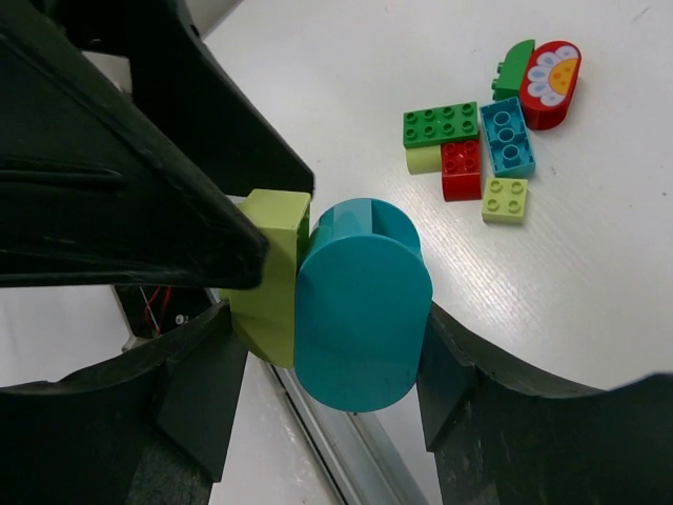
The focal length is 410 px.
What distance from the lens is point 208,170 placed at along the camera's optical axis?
0.551 feet

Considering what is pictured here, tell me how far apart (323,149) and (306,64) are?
11.4cm

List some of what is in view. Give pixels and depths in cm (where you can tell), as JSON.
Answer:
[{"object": "pale yellow-green brick", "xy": [268, 279]}, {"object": "teal-blue rounded brick", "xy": [363, 305], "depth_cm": 11.6}, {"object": "green brick", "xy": [442, 123], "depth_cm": 35.1}]

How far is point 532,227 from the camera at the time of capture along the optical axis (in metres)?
0.33

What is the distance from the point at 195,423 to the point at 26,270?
0.05 meters

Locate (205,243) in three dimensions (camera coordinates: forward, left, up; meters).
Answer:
(0.092, 0.031, 0.001)

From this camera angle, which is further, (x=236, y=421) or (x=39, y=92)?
(x=236, y=421)

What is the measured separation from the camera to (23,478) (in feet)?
0.17

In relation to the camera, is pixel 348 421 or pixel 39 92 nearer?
pixel 39 92

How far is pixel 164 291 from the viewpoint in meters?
0.44

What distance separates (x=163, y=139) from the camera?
8.9 cm

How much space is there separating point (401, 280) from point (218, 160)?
0.317 feet

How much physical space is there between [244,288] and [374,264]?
0.04 metres

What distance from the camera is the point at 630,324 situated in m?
0.29

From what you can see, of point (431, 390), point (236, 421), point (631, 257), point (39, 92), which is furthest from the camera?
point (236, 421)

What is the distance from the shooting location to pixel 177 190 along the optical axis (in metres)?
0.09

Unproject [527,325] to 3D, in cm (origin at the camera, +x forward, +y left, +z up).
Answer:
(31.3, -13.8, -5.8)

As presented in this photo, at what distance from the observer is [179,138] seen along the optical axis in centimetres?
16.4
